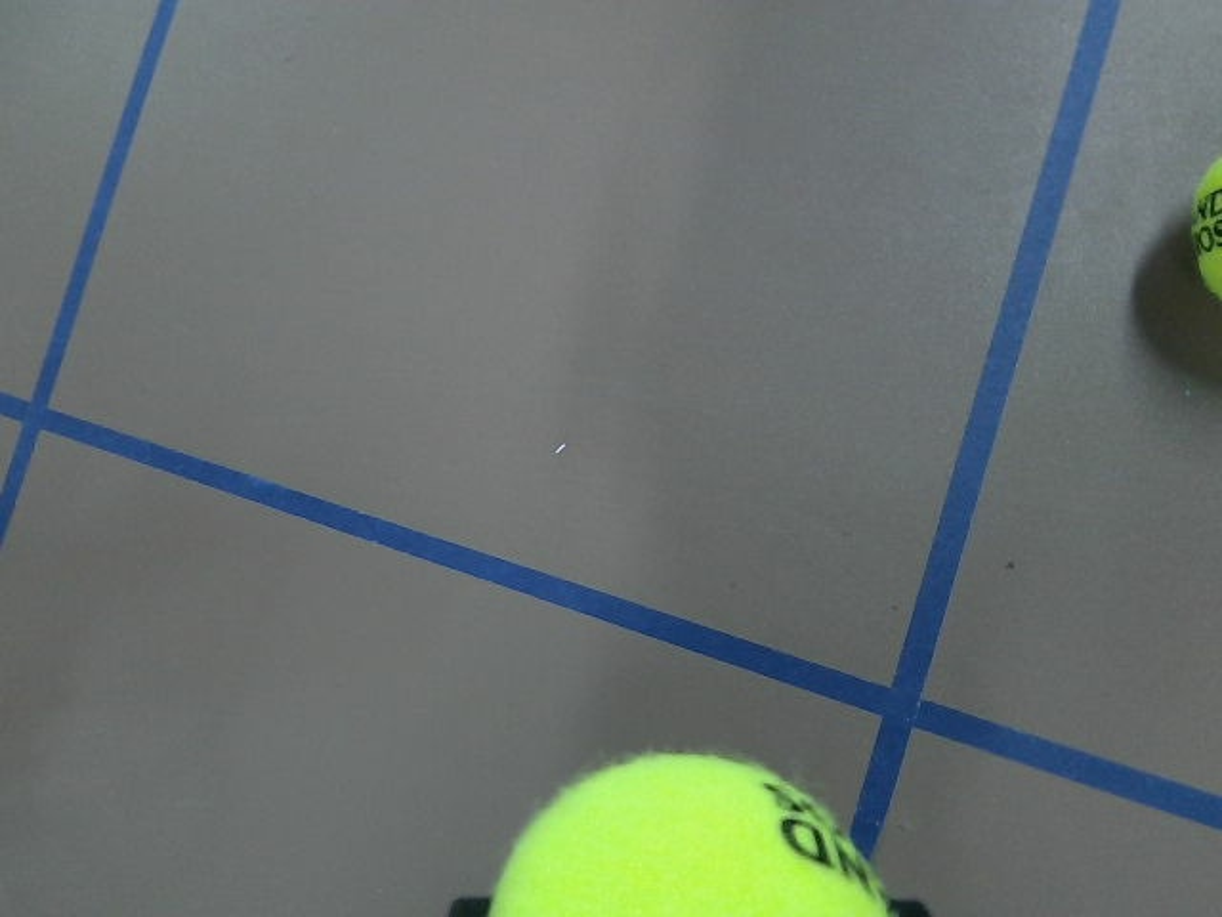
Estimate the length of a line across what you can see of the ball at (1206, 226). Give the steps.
Real size ≈ 3.6 cm
Edges: (1206, 170), (1206, 287)
Size in the image = 287 − 170 = 117 px
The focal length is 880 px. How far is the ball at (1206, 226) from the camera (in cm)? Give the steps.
Depth = focal length × real size ÷ size in the image = 880 × 3.6 ÷ 117 = 27.1 cm
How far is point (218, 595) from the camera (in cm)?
37.3
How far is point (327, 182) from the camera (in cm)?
38.4
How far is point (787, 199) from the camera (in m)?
0.334
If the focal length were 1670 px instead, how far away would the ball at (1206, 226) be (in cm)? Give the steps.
Depth = focal length × real size ÷ size in the image = 1670 × 3.6 ÷ 117 = 51.4 cm
